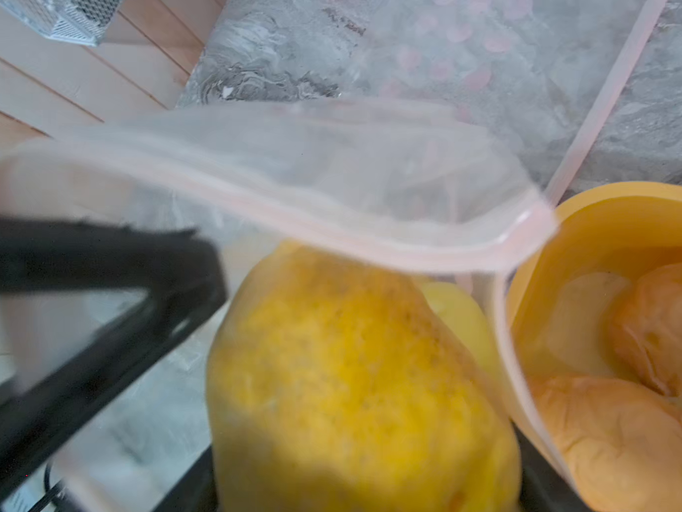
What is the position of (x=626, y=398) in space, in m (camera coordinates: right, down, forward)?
(0.142, 0.066, 0.154)

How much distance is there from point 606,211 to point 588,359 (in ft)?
0.298

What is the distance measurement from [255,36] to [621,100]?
1.496ft

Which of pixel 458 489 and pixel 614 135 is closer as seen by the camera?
pixel 458 489

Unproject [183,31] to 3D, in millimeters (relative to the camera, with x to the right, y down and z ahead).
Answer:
(-250, -341, 554)

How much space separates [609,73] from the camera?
0.242 metres

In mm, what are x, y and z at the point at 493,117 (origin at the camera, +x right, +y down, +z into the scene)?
(136, -115, 280)

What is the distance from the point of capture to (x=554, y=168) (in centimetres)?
24.5

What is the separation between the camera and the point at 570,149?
0.795ft

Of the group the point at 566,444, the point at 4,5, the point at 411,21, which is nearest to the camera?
the point at 566,444

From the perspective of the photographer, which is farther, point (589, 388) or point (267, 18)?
point (267, 18)

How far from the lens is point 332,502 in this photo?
0.059 metres

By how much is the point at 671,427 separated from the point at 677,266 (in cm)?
7.9

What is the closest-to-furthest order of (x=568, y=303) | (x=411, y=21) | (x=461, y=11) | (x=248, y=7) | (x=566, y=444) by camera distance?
1. (x=566, y=444)
2. (x=568, y=303)
3. (x=461, y=11)
4. (x=411, y=21)
5. (x=248, y=7)

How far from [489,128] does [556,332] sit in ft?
0.551

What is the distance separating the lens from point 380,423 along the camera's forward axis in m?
0.061

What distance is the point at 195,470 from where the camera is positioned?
70mm

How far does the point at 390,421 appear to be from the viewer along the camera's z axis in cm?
6.1

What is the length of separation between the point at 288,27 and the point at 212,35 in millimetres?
162

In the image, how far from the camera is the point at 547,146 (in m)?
0.251

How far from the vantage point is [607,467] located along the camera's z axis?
147mm

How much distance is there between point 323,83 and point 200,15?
1.073 ft
